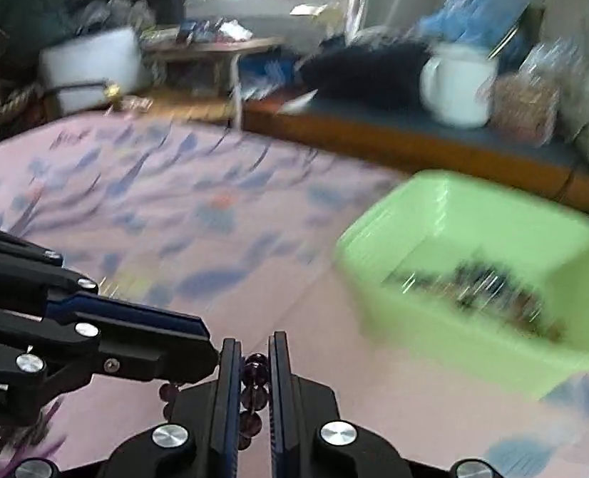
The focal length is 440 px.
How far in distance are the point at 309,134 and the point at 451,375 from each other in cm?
38.2

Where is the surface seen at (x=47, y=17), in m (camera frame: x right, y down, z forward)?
(-0.968, -0.902, 1.385)

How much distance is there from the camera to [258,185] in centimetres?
44.6

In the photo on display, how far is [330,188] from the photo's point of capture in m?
0.442

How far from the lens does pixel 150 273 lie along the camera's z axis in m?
0.320

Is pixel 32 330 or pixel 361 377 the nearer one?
pixel 32 330

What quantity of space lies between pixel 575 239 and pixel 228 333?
270mm

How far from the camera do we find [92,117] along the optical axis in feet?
2.225

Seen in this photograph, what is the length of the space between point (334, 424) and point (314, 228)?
29.8 centimetres

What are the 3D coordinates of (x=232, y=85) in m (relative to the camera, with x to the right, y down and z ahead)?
(-0.249, -0.636, 1.714)

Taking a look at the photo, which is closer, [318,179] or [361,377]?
[361,377]

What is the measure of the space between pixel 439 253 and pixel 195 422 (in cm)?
28.7

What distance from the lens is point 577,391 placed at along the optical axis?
21.6cm

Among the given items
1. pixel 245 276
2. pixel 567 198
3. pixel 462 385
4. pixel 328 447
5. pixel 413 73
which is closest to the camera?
pixel 328 447

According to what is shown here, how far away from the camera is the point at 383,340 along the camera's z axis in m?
0.261

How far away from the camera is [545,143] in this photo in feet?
1.480

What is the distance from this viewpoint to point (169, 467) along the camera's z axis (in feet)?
0.231

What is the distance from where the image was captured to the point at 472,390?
0.225 meters

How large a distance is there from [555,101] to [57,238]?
1.794ft

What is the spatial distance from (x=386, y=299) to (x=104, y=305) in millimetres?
148

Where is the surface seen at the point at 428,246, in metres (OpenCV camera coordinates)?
(0.109, 0.006, 0.344)

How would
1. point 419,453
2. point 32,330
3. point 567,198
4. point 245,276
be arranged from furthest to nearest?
point 567,198 → point 245,276 → point 419,453 → point 32,330
